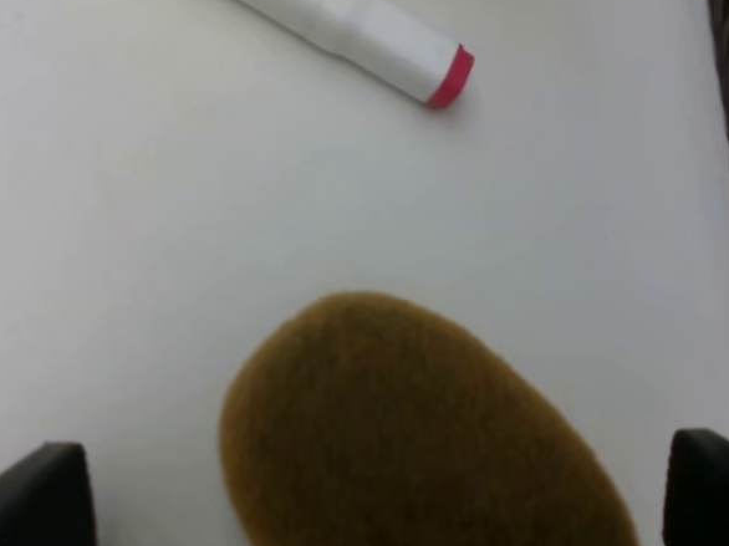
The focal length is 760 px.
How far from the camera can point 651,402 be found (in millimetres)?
187

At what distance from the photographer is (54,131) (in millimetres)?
147

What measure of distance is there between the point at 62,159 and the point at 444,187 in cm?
8.2

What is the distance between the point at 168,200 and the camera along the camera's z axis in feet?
0.501

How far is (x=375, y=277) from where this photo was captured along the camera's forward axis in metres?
0.166

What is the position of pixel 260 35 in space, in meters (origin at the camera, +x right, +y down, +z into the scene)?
(-0.023, -0.052, 0.166)

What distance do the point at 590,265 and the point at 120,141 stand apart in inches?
4.43

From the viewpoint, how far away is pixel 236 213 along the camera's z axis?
15.7cm

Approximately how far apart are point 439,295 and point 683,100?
9.3 centimetres

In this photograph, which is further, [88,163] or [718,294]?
[718,294]

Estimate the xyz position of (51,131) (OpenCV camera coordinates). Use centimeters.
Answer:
(-6.0, -2.7, 14.7)

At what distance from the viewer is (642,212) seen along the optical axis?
0.642ft

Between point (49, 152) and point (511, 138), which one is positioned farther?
point (511, 138)

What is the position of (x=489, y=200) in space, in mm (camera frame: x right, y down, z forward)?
(30, -17, 180)

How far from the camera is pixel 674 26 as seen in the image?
0.691ft

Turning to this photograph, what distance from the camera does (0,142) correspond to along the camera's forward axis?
14.3 centimetres

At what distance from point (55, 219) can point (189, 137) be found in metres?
0.031

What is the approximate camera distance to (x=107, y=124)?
151 millimetres

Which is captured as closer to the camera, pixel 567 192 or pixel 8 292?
pixel 8 292

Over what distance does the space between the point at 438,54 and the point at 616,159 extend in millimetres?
59
